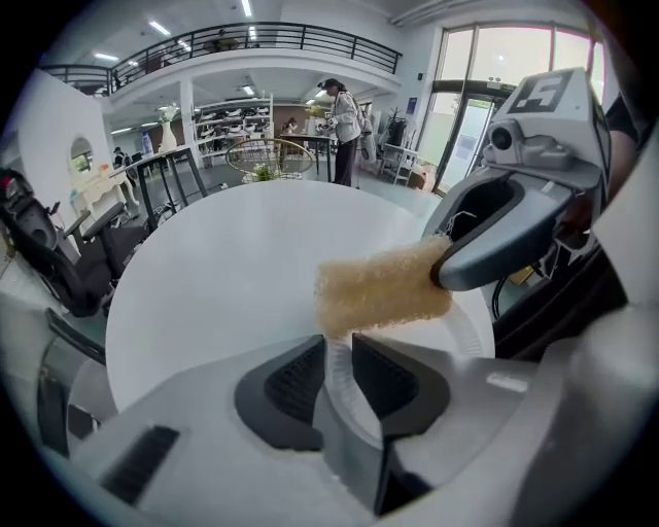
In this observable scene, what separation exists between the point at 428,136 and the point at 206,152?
15.734 ft

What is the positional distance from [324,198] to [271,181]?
0.425ft

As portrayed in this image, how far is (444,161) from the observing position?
2.33m

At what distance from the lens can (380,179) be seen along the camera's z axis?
9.164 ft

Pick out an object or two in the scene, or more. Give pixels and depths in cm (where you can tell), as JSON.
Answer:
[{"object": "sponge", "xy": [381, 296], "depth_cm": 9.0}, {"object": "person", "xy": [340, 119]}]

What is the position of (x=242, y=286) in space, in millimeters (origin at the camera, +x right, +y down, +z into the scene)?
(-88, 25, 136)

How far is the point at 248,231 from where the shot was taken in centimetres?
18.8

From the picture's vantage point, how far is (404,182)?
2719 mm

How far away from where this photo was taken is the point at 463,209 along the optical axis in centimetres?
10.7

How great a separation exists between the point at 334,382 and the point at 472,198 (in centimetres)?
19.2

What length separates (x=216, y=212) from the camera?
202 mm

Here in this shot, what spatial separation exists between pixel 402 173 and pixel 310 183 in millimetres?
3084

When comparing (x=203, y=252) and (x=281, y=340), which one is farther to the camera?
(x=203, y=252)

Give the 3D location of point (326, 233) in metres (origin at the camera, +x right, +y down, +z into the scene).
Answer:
(-0.010, -0.038, 0.214)

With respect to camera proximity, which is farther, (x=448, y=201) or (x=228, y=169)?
(x=228, y=169)

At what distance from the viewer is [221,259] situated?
0.15 meters

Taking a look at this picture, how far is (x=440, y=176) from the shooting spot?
251.3 cm

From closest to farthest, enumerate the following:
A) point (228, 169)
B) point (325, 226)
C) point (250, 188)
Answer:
point (325, 226)
point (250, 188)
point (228, 169)
